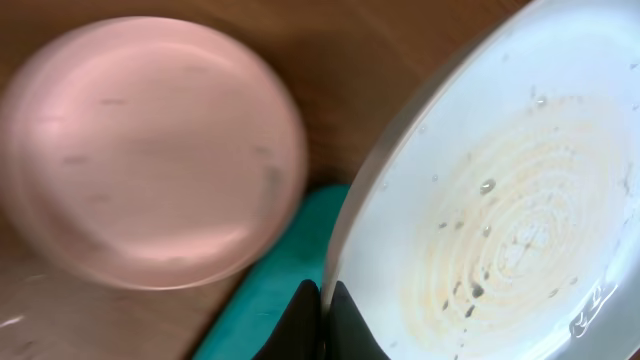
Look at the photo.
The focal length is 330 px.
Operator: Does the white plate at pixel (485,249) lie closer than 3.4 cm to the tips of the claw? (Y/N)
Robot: N
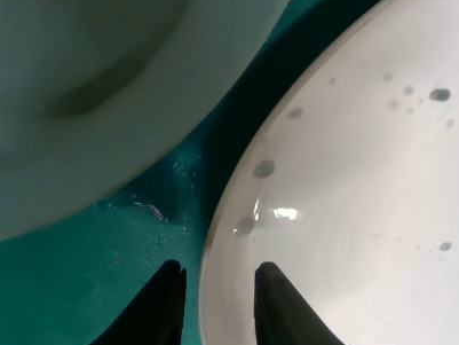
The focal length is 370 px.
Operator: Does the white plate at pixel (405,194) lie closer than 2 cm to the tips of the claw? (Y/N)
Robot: N
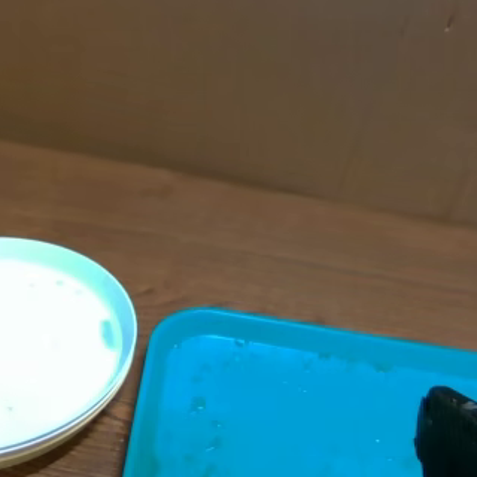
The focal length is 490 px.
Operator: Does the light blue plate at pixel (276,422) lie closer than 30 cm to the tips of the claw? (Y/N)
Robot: Y
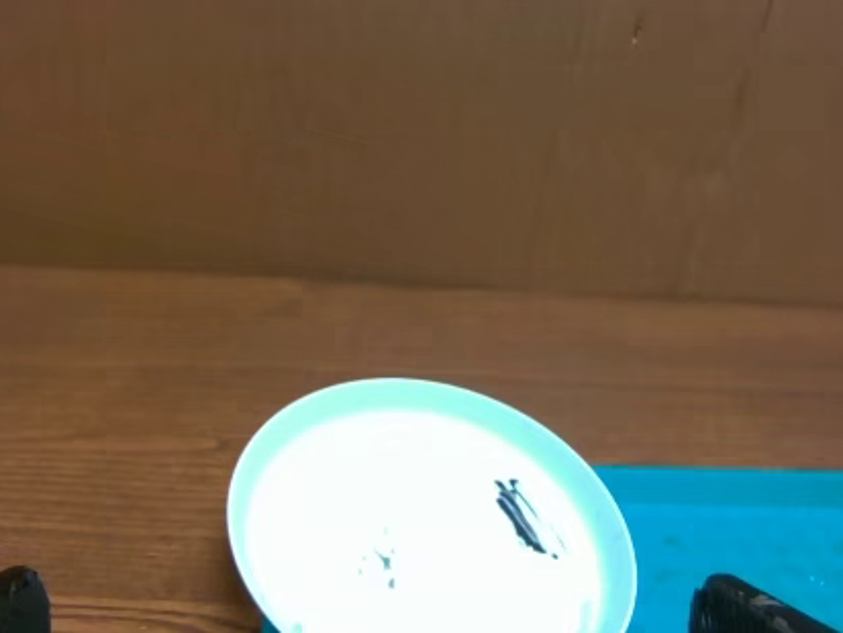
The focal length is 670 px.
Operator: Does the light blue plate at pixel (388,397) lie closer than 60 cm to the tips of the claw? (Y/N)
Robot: Y
